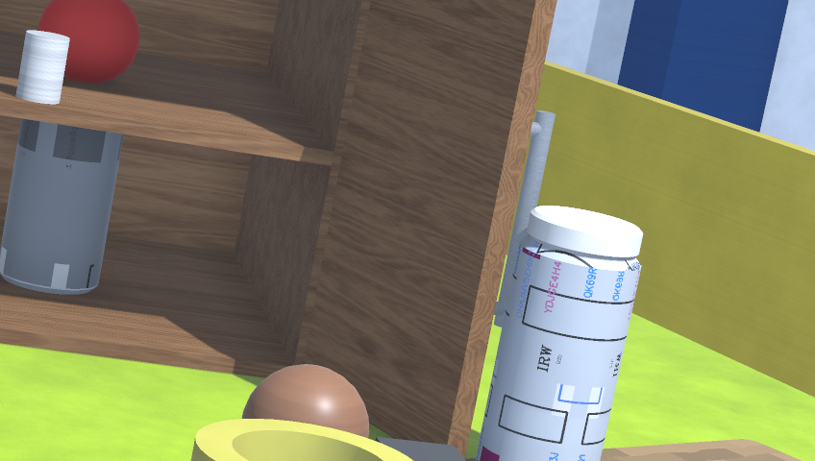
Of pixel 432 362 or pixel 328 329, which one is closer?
pixel 432 362

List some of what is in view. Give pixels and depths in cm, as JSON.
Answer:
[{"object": "cylinder", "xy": [42, 66], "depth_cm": 135.6}]

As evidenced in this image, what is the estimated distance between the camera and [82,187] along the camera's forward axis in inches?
57.86

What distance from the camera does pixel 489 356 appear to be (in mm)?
1582

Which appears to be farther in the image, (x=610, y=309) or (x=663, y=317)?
(x=663, y=317)

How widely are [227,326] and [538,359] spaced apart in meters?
0.297

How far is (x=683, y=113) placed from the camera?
1844mm

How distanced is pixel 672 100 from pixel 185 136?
8.319 ft

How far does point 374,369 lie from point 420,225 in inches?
3.69

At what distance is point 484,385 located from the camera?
4.923ft

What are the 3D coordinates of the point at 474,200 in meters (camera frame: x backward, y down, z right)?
(-1.274, -0.017, 0.037)

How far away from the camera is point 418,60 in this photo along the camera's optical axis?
132.7 centimetres

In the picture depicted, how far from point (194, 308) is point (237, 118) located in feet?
0.472

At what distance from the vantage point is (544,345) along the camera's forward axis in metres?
1.255

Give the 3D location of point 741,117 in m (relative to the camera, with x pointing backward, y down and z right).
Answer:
(-3.930, -0.192, 0.568)

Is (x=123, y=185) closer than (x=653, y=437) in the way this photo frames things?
No

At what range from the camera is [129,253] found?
64.69 inches

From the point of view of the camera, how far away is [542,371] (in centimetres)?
125.7
